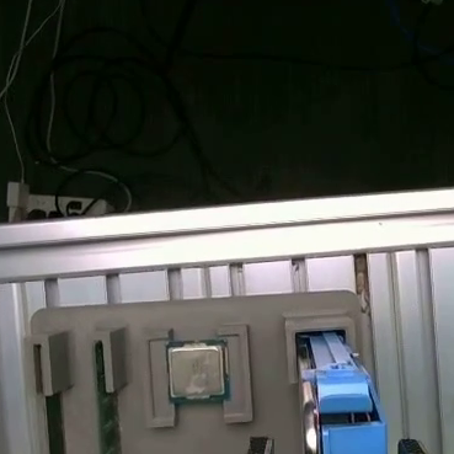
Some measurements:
What would you say the width of the silvery square processor chip is in cm? Round it. -> 3
What distance separates the silvery square processor chip from the camera in cm? Round it. -> 29
